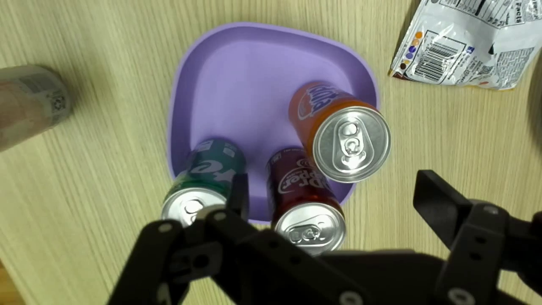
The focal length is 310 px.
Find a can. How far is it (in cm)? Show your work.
Position in the image: (341, 127)
Edge pixels: (308, 155), (367, 103)
Apparent size = √((367 − 308)² + (155 − 103)²) = 79 px
Actual size ≈ 5.0 cm
Distance from the camera = focal length × actual size ÷ apparent size = 310 × 5.0 ÷ 79 = 19.6 cm
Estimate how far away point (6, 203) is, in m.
0.320
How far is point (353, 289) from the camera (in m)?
0.072
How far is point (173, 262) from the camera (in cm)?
10.0
